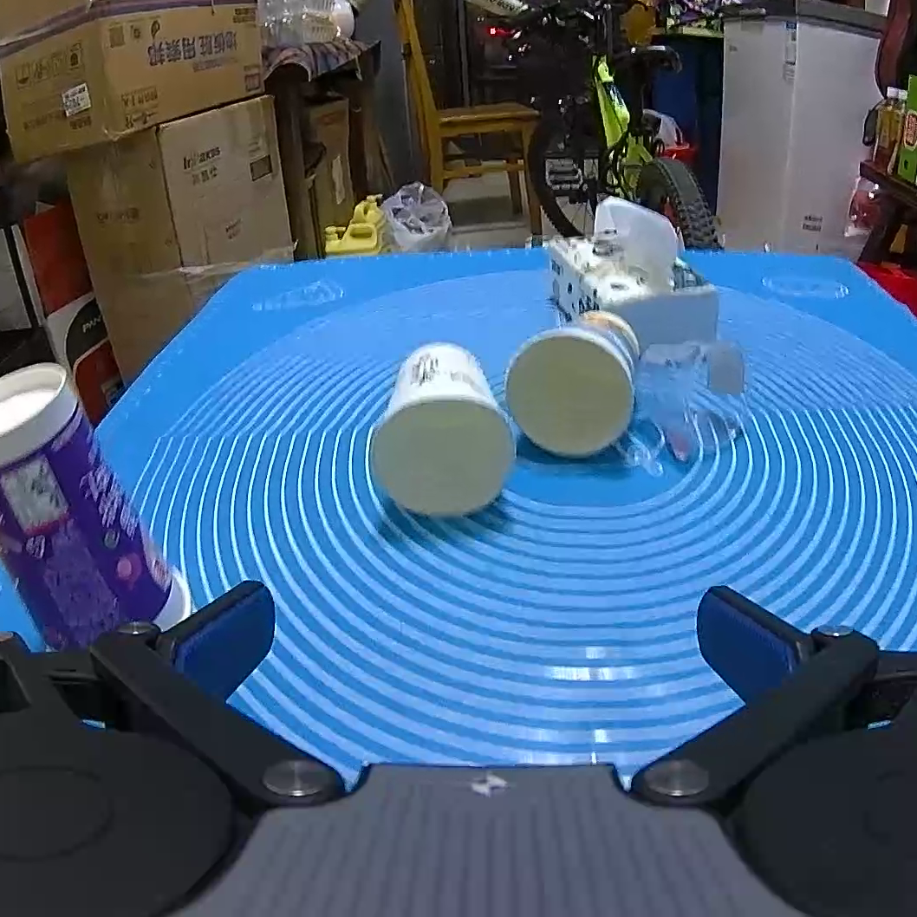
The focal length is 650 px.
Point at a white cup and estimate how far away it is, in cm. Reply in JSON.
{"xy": [443, 452], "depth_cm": 30.1}
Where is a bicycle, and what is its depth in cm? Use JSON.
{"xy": [554, 54], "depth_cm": 136.0}
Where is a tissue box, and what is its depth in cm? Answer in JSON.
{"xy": [592, 276], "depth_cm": 44.4}
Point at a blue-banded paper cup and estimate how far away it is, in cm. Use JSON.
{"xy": [87, 570], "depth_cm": 21.1}
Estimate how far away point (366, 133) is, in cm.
184.0
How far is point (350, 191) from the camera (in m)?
1.75
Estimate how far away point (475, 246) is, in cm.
205.8
